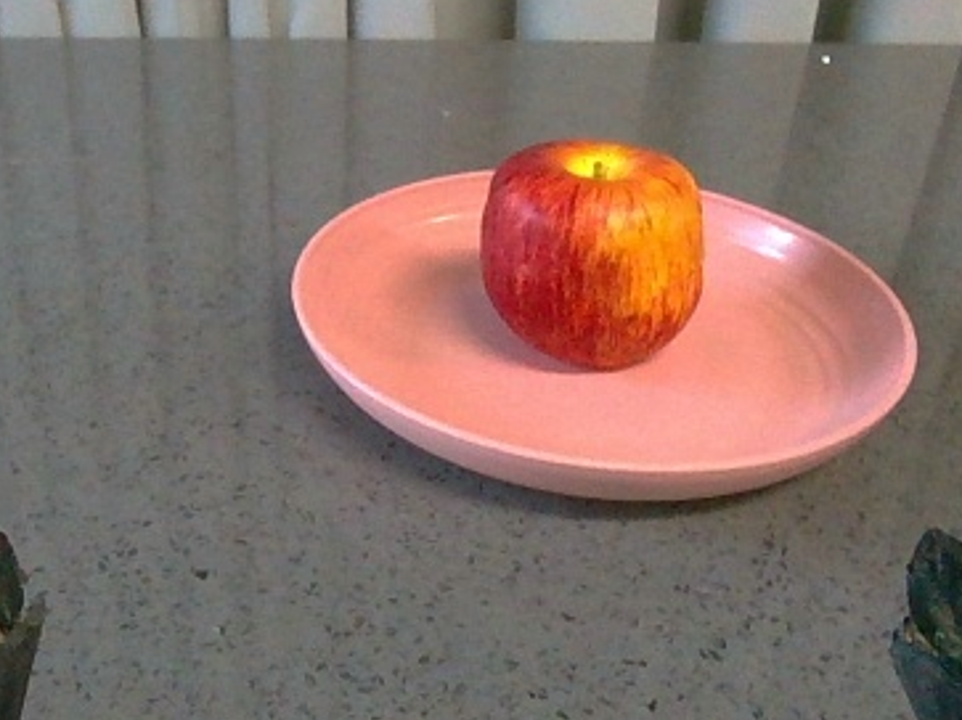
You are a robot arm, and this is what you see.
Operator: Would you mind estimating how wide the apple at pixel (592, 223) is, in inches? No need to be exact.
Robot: 3 in.
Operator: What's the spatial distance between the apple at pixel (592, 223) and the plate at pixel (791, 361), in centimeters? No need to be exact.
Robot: 9 cm.
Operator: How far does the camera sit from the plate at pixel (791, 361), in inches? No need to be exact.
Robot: 13 in.
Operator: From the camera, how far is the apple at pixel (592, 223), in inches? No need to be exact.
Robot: 12 in.
